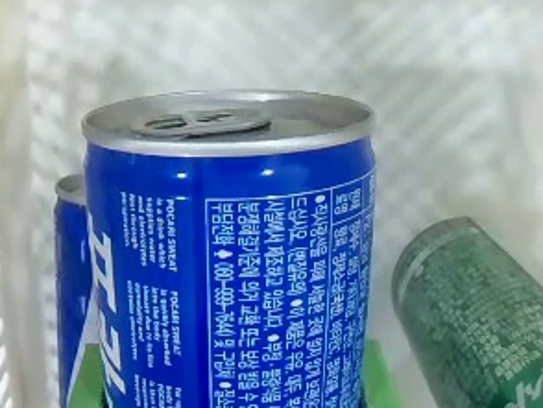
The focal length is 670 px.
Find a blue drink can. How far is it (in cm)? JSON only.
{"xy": [231, 327], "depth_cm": 10.1}
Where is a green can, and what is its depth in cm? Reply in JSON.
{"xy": [536, 366], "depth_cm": 12.8}
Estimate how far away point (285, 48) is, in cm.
22.2
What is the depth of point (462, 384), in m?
0.151
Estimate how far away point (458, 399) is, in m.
0.151
